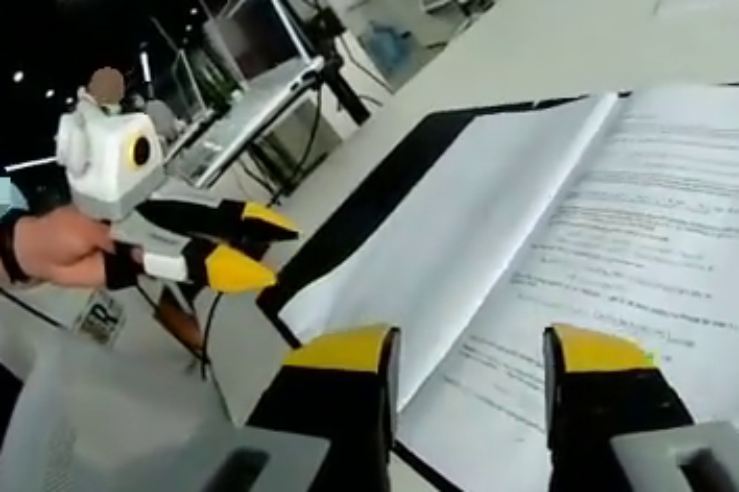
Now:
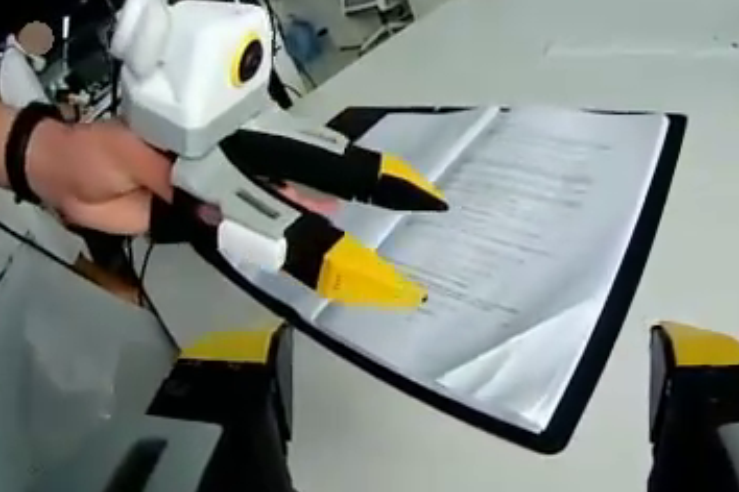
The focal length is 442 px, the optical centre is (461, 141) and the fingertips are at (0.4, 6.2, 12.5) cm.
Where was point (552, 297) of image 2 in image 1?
out of view
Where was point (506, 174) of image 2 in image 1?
[645, 194]
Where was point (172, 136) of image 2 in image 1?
[103, 209]
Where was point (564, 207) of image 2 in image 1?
out of view
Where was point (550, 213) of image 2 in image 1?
[722, 252]
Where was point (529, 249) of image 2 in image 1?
[701, 318]
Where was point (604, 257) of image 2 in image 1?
out of view
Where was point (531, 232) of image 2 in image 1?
[699, 288]
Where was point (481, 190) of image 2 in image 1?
[613, 224]
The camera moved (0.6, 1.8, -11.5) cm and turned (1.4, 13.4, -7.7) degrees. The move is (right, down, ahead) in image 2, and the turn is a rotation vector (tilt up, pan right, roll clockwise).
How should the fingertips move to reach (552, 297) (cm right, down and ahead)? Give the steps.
Match in image 1: out of view, so can't triangulate
Estimated depth ≈ 25.2 cm
Right of the camera ≈ 5.5 cm
Down from the camera ≈ 9.5 cm
From the fingertips = (right, down, depth) - fingertips = (5.5, 9.5, 25.2) - (0.4, 6.2, 12.5) = (5.1, 3.3, 12.7) cm
Would closing now pinch that exact spot? no
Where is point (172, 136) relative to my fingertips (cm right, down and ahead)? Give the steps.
Match in image 1: (103, 209)
Lens distortion: too large to triangulate
Estimated depth ≈ 17.5 cm
Right of the camera ≈ -13.6 cm
Down from the camera ≈ -0.2 cm
From the fingertips = (right, down, depth) - fingertips = (-13.6, -0.2, 17.5) - (0.4, 6.2, 12.5) = (-14.0, -6.4, 5.0) cm
Would closing now pinch that exact spot? no
